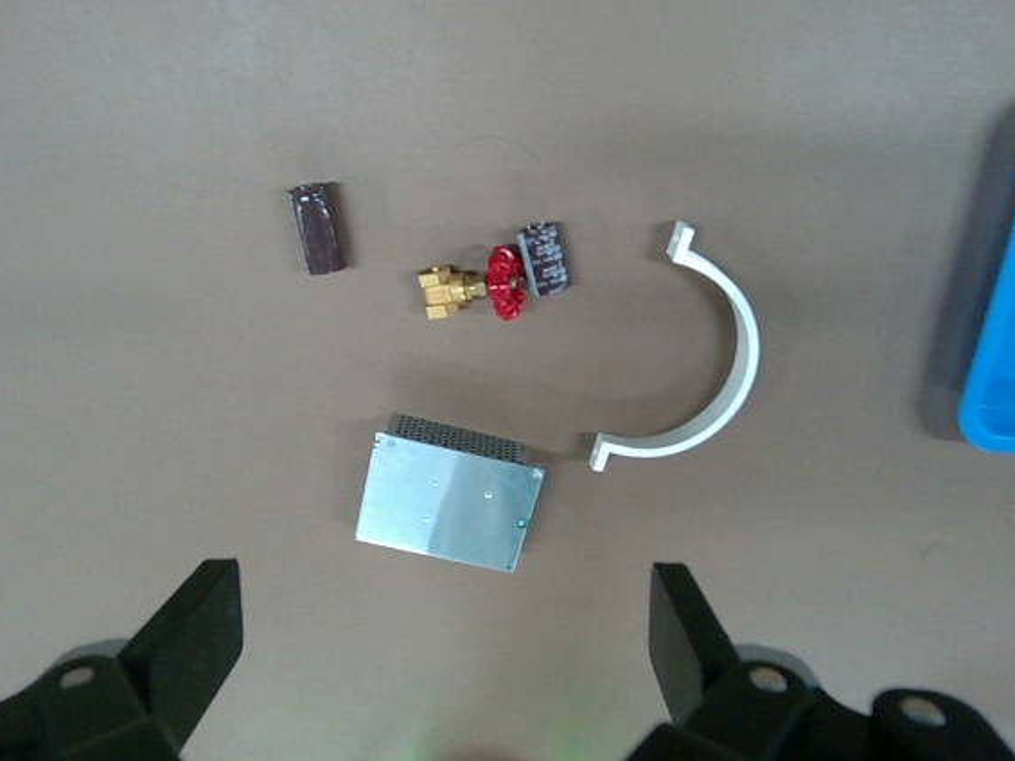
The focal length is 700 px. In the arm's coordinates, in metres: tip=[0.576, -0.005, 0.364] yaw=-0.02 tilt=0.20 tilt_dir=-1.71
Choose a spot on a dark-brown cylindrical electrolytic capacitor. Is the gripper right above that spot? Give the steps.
Dark-brown cylindrical electrolytic capacitor: pixel (313, 200)
Where the gripper would land: (484, 287)
Offset right in the image ≈ -0.116 m
Offset up in the image ≈ 0.064 m
Image right, in the arm's axes = (cos(yaw), sin(yaw)) = (cos(-0.02), sin(-0.02)) = (1.000, -0.020)
Image up, in the arm's axes = (-sin(yaw), cos(yaw)) = (0.020, 1.000)
Move = offset right * image right + offset up * image up = -0.116 * (1.000, -0.020) + 0.064 * (0.020, 1.000) = (-0.115, 0.066) m
Target = tip + move = (0.576, -0.005) + (-0.115, 0.066) = (0.461, 0.061) m
Distance to move = sqrt((-0.115)^2 + 0.066^2) = 0.133 m
Lined up (within 0.02 m)? 0.133 >= 0.02, so no
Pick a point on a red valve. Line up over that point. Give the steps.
Red valve: pixel (505, 266)
Where the gripper would land: (484, 287)
Offset right in the image ≈ 0.016 m
Offset up in the image ≈ 0.017 m
Image right, in the arm's axes = (cos(yaw), sin(yaw)) = (cos(-0.02), sin(-0.02)) = (1.000, -0.020)
Image up, in the arm's axes = (-sin(yaw), cos(yaw)) = (0.020, 1.000)
Move = offset right * image right + offset up * image up = 0.016 * (1.000, -0.020) + 0.017 * (0.020, 1.000) = (0.016, 0.017) m
Target = tip + move = (0.576, -0.005) + (0.016, 0.017) = (0.592, 0.012) m
Distance to move = sqrt(0.016^2 + 0.017^2) = 0.023 m
Lined up already (within 0.02 m)? 0.023 >= 0.02, so no
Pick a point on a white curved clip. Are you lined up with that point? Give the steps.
White curved clip: pixel (724, 406)
Where the gripper would land: (484, 287)
Offset right in the image ≈ 0.180 m
Offset up in the image ≈ -0.097 m
Image right, in the arm's axes = (cos(yaw), sin(yaw)) = (cos(-0.02), sin(-0.02)) = (1.000, -0.020)
Image up, in the arm's axes = (-sin(yaw), cos(yaw)) = (0.020, 1.000)
Move = offset right * image right + offset up * image up = 0.180 * (1.000, -0.020) + (-0.097) * (0.020, 1.000) = (0.178, -0.101) m
Target = tip + move = (0.576, -0.005) + (0.178, -0.101) = (0.754, -0.106) m
Distance to move = sqrt(0.178^2 + (-0.101)^2) = 0.205 m
Lined up (within 0.02 m)? 0.205 >= 0.02, so no
